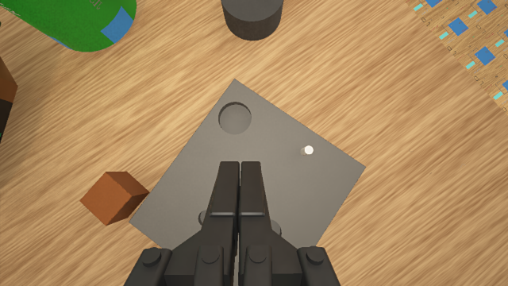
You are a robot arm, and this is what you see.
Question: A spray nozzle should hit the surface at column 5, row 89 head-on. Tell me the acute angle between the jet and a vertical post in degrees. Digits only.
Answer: 72

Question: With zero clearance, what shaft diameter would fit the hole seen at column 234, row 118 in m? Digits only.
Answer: 0.02

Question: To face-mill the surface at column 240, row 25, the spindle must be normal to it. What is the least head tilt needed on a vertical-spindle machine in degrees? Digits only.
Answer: 90

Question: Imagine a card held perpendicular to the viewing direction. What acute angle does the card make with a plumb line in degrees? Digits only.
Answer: 83

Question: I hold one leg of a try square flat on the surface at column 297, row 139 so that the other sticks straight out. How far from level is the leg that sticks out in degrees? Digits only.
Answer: 90

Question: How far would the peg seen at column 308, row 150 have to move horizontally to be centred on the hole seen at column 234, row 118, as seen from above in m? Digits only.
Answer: 0.05

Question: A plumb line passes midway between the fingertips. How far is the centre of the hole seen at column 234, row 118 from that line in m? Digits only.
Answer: 0.04

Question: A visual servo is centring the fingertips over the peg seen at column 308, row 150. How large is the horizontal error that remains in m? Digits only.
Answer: 0.04

